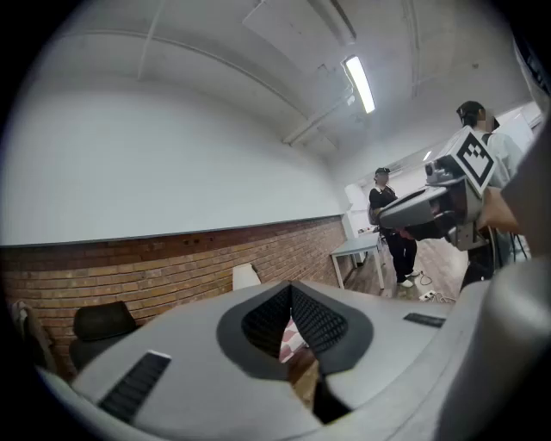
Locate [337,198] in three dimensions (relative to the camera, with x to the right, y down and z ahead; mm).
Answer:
(1375, -480, 2999)

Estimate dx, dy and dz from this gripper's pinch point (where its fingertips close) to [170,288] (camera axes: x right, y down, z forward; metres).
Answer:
(-0.720, 0.395, 0.508)

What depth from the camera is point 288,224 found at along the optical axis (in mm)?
1618

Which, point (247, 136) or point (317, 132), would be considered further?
point (317, 132)

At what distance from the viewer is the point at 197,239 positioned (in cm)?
85.1

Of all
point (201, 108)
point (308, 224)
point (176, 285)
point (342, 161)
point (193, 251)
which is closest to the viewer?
point (176, 285)

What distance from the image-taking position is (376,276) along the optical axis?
2090 mm

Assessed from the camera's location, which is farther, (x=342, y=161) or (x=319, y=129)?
(x=342, y=161)

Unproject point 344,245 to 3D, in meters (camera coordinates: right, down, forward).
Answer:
(1.303, 0.555, 2.492)

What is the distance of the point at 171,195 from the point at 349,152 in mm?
3568

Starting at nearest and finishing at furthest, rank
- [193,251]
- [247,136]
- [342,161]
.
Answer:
[193,251], [247,136], [342,161]

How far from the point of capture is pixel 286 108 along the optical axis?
1645 mm

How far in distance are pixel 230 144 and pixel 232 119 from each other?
0.459 m

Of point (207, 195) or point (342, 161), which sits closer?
point (207, 195)

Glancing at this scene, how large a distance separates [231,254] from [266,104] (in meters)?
2.020

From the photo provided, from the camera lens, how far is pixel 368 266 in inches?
105.75

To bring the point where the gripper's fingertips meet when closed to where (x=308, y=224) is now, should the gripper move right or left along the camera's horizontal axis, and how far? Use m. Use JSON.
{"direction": "right", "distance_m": 0.404}

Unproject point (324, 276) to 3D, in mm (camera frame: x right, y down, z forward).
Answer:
(647, 881, 1823)

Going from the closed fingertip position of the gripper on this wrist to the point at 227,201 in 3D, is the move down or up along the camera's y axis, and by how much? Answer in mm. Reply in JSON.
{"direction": "up", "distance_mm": 189}

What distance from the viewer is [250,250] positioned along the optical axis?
3.735ft

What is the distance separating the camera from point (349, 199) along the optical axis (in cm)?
300.4

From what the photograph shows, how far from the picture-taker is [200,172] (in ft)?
2.838

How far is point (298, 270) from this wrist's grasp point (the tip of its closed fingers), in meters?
1.493

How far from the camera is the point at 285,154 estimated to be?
1.855m

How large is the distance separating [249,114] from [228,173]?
1178 mm

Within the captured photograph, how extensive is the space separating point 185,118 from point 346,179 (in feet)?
10.795

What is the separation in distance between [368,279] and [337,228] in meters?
1.238
